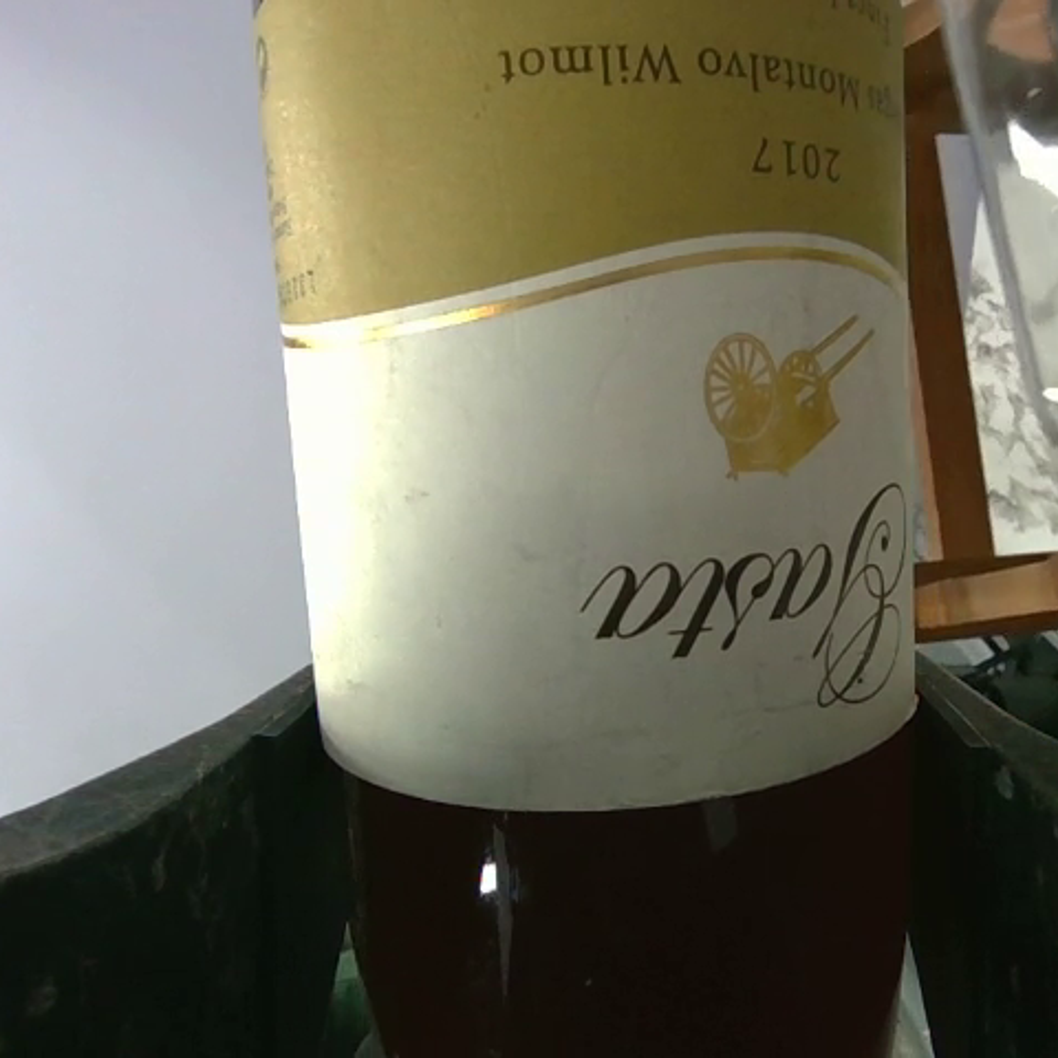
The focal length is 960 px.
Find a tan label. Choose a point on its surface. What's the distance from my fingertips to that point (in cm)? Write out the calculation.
Where the fingertips would meet: pixel (634, 656), depth ~ 14.9 cm
Tan label: pixel (516, 137), depth ~ 8.0 cm
Forward = object depth - fingertip depth = 8.0 - 14.9 = -6.9 cm
Right of the fingertips ~ -0.8 cm
Down from the fingertips ~ -5.2 cm
Total distance = sqrt(forward**2 + right**2 + down**2) = sqrt((-6.9)**2 + (-0.8)**2 + (-5.2)**2) = 8.7 cm
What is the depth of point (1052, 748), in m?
0.10
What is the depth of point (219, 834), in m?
0.09
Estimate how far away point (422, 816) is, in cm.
9.1
